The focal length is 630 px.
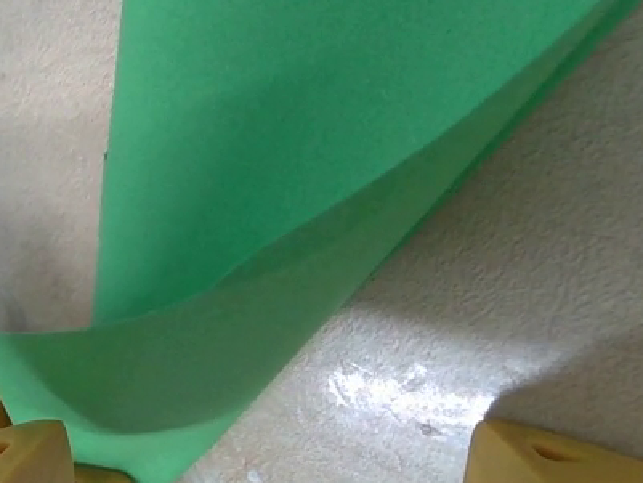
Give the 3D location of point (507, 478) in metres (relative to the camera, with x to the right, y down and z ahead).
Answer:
(0.023, 0.030, 0.083)

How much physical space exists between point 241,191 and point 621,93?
2.25 inches

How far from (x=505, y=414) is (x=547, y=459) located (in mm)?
12

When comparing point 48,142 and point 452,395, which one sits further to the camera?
point 48,142

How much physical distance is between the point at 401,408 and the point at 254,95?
0.179ft

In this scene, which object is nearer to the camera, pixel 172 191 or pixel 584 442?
pixel 584 442

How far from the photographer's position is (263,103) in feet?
0.318

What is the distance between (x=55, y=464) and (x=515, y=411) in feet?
0.213

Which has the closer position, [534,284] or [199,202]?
[534,284]

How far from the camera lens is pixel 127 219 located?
12.5 cm

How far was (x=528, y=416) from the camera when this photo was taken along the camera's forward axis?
3.58 inches

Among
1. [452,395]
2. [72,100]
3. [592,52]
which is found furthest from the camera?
[72,100]

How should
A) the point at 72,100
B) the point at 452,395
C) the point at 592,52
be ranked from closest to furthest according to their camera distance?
the point at 592,52, the point at 452,395, the point at 72,100

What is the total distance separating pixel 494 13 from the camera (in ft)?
0.249

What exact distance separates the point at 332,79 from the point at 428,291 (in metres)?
0.033

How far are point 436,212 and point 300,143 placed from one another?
2.3 cm

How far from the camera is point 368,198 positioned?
9.0 centimetres

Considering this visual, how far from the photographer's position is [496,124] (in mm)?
81

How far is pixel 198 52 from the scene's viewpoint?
102 mm

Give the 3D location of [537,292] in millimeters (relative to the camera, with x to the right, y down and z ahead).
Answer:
(28, 7, 85)

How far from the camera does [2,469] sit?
0.239ft

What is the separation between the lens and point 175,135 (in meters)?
0.110

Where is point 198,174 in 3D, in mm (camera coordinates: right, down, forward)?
(-22, -12, 109)
